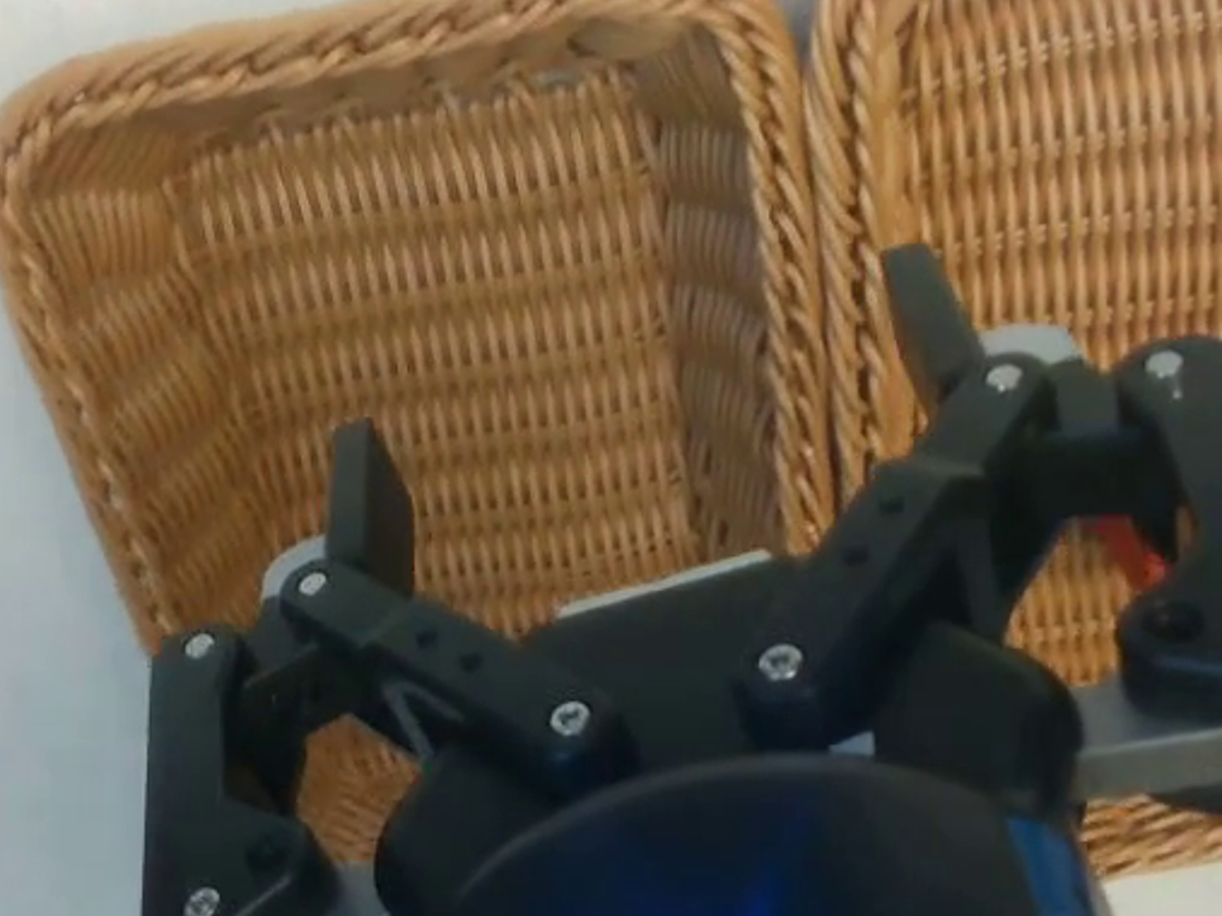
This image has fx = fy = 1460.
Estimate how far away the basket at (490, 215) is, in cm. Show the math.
Real size ≈ 19.4 cm
Edges: (44, 392), (810, 243)
Apparent size = √((810 - 44)² + (392 - 243)²) = 780 px
Distance = focal length · real size / apparent size = 1460 · 19.4 / 780 = 36.3 cm
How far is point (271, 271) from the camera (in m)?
0.412
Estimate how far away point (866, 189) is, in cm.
34.0
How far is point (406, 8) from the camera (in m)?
0.325
